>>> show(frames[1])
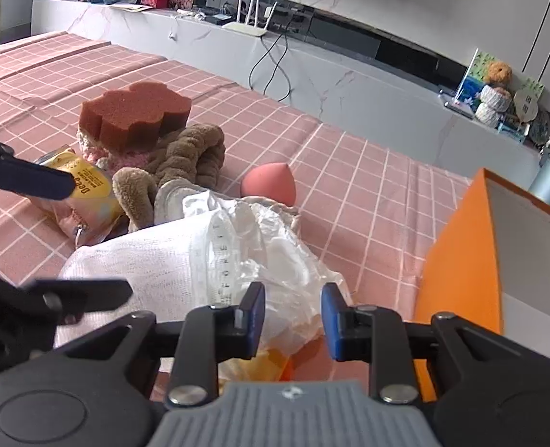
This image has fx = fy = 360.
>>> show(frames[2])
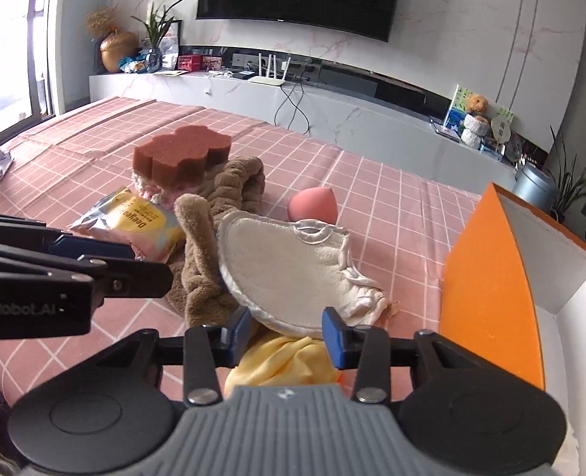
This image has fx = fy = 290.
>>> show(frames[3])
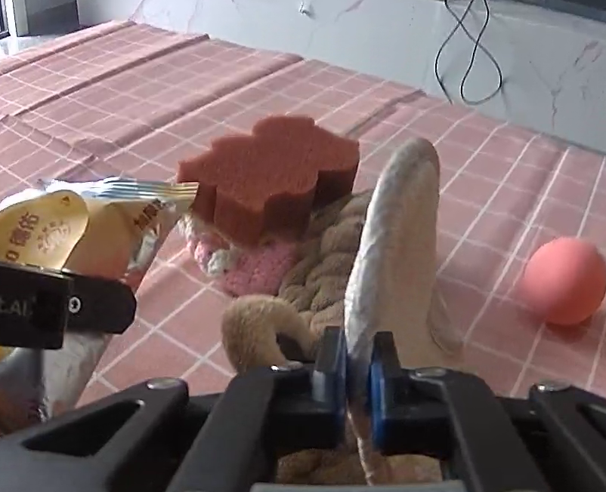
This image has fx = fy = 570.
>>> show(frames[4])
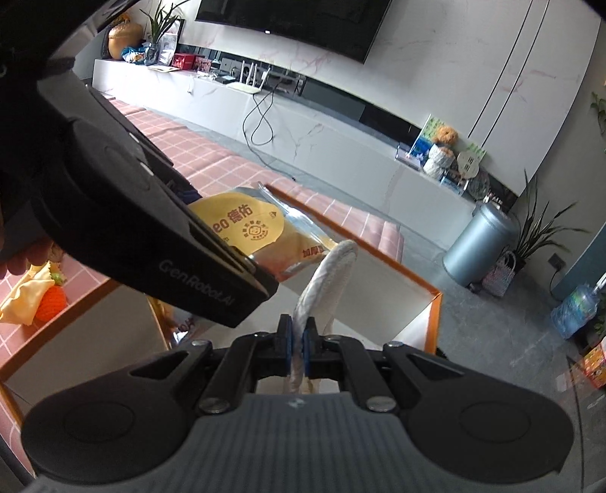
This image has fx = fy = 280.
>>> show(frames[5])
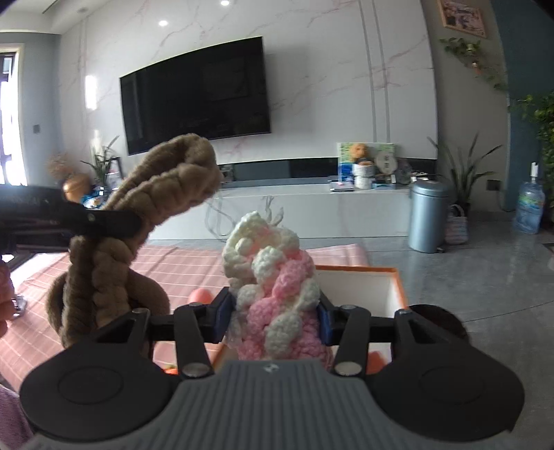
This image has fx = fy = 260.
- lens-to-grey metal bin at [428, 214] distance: 125 centimetres
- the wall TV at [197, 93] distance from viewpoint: 154 centimetres
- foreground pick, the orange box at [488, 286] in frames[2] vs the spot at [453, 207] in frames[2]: the orange box at [488, 286] in frames[2]
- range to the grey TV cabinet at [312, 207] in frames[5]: 158 centimetres
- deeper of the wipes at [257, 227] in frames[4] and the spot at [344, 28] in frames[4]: the spot at [344, 28] in frames[4]
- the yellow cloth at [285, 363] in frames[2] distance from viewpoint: 15 centimetres
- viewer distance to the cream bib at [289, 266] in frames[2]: 22 centimetres
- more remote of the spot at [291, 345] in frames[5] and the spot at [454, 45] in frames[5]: the spot at [454, 45] in frames[5]
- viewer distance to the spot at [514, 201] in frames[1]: 28 centimetres
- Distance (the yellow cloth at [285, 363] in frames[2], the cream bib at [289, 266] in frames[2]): 9 centimetres
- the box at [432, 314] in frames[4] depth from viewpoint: 24 centimetres
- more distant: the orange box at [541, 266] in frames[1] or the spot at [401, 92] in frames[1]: the spot at [401, 92] in frames[1]
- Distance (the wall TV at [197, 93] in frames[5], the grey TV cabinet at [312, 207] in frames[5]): 110 centimetres
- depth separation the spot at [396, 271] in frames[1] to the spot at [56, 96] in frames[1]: 12 centimetres
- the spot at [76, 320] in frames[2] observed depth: 7 centimetres
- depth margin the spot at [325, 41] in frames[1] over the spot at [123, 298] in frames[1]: 142 centimetres
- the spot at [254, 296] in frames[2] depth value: 17 centimetres
